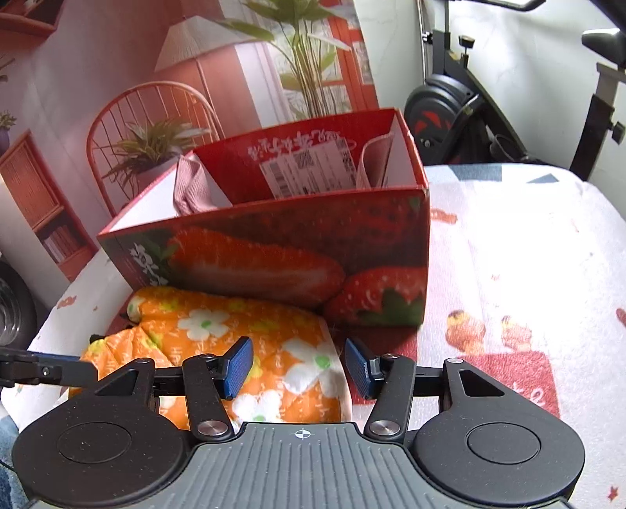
The distance from the camera to the spot at pixel (131, 199) exceeds that to the spot at pixel (274, 268) by 56 centimeters.
The camera is separated from the spot at pixel (473, 384) by 7 centimeters.
Measured point to point, the spot at pixel (374, 393) and the spot at pixel (153, 278) are 25 centimeters apart.
The spot at pixel (105, 236) sits 25 centimeters from the camera.
